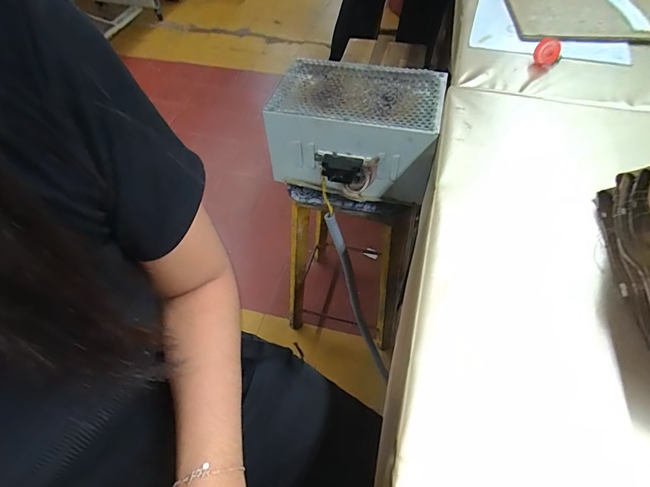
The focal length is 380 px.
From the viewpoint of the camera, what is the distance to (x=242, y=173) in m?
1.880

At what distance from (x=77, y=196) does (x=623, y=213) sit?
55.6 cm

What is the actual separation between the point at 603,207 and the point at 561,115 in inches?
9.61

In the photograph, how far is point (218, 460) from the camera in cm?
27.6

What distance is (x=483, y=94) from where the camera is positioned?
2.252 feet

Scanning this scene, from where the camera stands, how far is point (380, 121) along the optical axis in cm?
63.8

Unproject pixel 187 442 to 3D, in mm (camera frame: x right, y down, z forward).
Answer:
(-98, 142, 274)

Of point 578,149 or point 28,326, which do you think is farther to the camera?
point 578,149

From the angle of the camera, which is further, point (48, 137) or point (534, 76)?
point (534, 76)

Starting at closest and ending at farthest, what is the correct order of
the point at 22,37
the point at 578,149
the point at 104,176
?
the point at 22,37, the point at 104,176, the point at 578,149

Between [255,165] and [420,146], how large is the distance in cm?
133.1

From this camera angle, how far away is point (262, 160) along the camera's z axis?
182.8 centimetres

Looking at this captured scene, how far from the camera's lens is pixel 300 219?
82.7 cm

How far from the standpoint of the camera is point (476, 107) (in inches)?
24.56

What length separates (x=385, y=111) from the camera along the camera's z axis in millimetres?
655

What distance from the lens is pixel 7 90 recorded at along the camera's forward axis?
15.4cm

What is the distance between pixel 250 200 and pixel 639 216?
1645mm

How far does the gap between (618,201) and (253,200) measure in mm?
1605

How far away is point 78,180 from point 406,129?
1.733 ft

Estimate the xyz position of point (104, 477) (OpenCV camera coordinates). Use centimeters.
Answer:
(-18.6, 19.8, 32.4)

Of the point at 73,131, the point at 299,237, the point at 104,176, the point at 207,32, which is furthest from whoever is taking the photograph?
the point at 207,32

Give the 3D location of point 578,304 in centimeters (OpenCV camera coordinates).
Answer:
(29.1, 7.0, 44.2)

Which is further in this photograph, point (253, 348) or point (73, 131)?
point (253, 348)
